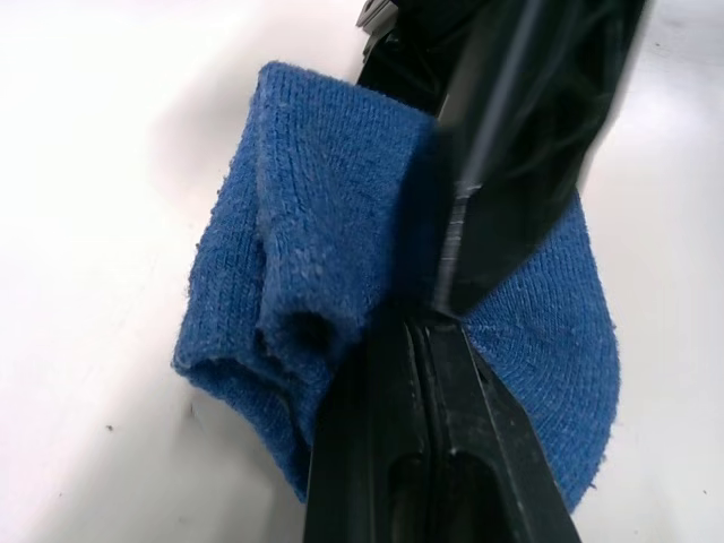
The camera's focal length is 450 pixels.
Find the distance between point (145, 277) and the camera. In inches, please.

5in

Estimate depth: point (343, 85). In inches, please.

4in

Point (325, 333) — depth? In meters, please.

0.07m

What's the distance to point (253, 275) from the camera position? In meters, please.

0.07m

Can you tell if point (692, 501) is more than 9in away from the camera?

No

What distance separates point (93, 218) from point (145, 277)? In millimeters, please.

29mm

